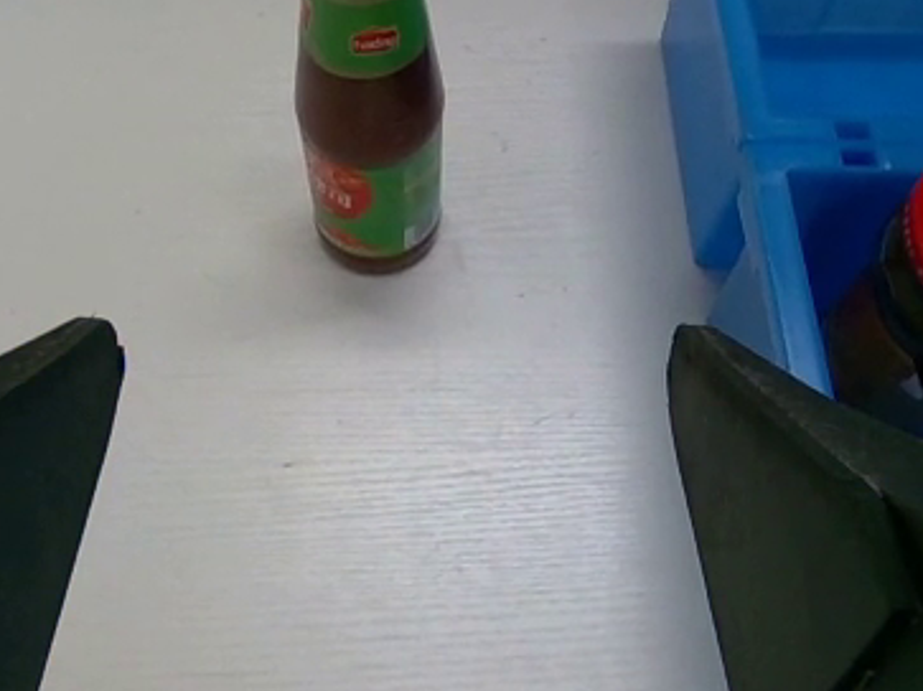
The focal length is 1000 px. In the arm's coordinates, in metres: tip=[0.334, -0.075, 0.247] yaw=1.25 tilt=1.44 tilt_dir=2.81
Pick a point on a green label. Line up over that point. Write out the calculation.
Green label: at (372, 212)
Going straight down, the gripper lands at: (386, 635)
Error right in the picture ≈ -0.009 m
Error up in the picture ≈ 0.140 m
Picture right, in the arm's axes = (cos(yaw), sin(yaw)) = (cos(1.25), sin(1.25)) = (0.315, 0.949)
Picture up, in the arm's axes = (-sin(yaw), cos(yaw)) = (-0.949, 0.315)
Move = error right * picture right + error up * picture up = -0.009 * (0.315, 0.949) + 0.140 * (-0.949, 0.315) = (-0.136, 0.036) m
Goal = tip + move = (0.334, -0.075) + (-0.136, 0.036) = (0.198, -0.039) m
Length of the move = sqrt((-0.136)^2 + 0.036^2) = 0.141 m
Lined up before moving (within 0.02 m)? 0.141 >= 0.02, so no
